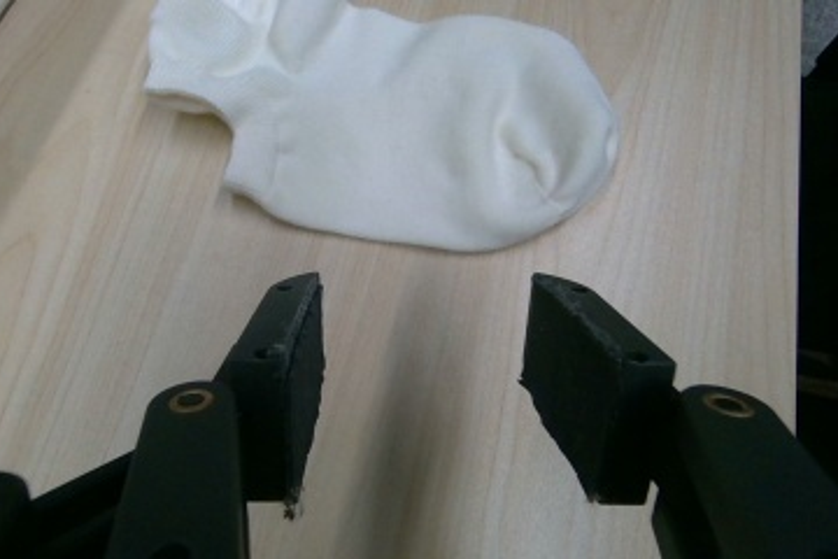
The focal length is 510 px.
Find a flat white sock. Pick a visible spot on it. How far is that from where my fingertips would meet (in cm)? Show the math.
Where the fingertips would meet: at (424, 313), depth ≈ 11.4 cm
Flat white sock: at (401, 129), depth ≈ 16.8 cm
Ahead = object depth − fingertip depth = 16.8 − 11.4 = 5.4 cm
Right of the fingertips ≈ -0.3 cm
Down from the fingertips ≈ -5.8 cm
Distance = √(ahead² + right² + down²) = √(5.4² + (-0.3)² + (-5.8)²) = 7.9 cm
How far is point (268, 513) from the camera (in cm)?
13.6
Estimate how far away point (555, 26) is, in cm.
18.2
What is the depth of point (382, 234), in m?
0.158
